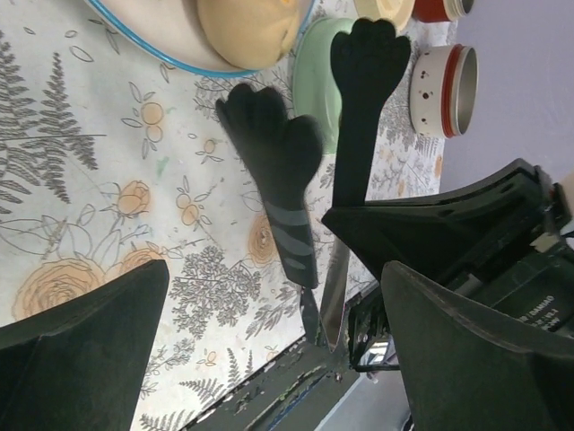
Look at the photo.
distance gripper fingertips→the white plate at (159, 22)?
127 millimetres

